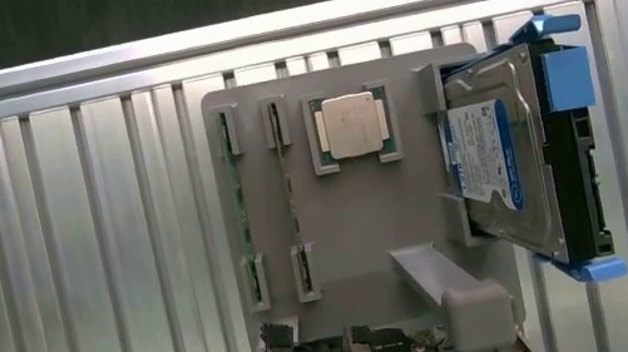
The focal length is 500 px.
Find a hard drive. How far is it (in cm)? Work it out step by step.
Position in the image: (515, 133)
Opposite edges: (509, 49), (534, 251)
Size in the image = √((534 - 509)² + (251 - 49)²) = 204 px
Physical size ≈ 10.2 cm
Depth = focal length × physical size / size in the image = 500 × 10.2 / 204 = 25.0 cm
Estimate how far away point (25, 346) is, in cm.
37.3
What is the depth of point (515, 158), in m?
0.246
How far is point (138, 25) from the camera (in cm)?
119.8
